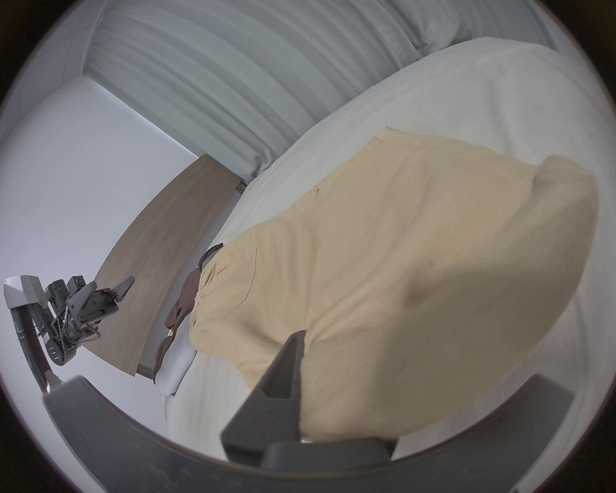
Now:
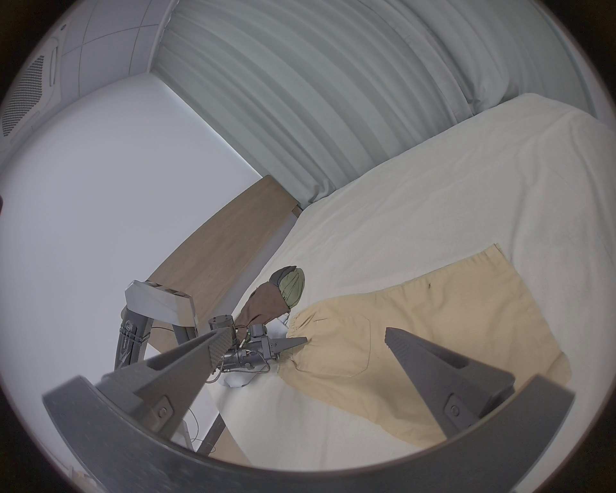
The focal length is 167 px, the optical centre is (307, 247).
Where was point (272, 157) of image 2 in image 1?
[205, 133]
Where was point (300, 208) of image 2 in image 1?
[244, 184]
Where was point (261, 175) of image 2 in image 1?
[197, 156]
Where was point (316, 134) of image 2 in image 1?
[248, 99]
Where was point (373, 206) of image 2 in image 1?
[304, 156]
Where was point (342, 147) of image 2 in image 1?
[278, 109]
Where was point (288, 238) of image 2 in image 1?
[229, 218]
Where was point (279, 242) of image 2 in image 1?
[223, 225]
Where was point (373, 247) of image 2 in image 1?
[293, 195]
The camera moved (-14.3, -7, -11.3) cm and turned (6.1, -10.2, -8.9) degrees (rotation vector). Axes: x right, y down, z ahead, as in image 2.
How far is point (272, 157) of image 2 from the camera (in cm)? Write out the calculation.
In image 1: (205, 133)
Lens distortion: too large to triangulate
Depth by eye ≈ 127.3 cm
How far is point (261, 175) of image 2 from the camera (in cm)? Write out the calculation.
In image 1: (197, 156)
Lens distortion: too large to triangulate
Depth by eye ≈ 142.9 cm
